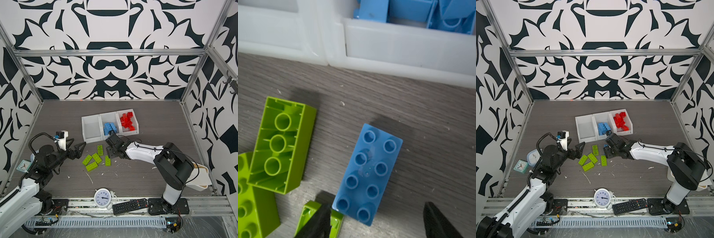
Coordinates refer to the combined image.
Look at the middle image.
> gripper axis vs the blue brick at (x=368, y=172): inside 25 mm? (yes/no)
Yes
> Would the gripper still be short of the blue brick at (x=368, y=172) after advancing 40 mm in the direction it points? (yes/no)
No
